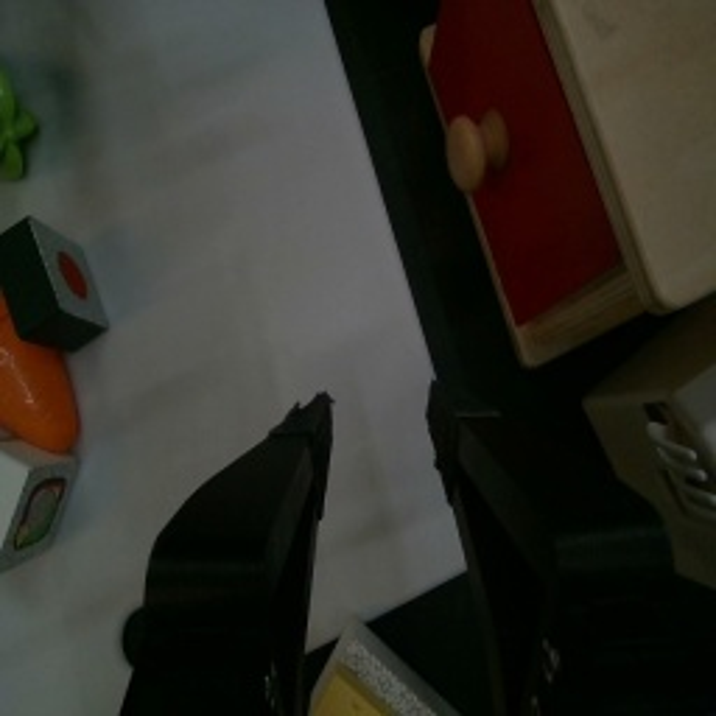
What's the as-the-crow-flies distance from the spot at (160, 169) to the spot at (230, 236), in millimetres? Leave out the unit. 45
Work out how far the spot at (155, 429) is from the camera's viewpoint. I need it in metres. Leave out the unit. 0.203
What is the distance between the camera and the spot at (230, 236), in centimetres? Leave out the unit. 21.7
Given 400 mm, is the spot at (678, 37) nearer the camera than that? Yes
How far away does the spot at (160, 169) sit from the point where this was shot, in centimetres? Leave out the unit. 22.0
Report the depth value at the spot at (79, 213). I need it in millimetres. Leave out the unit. 217
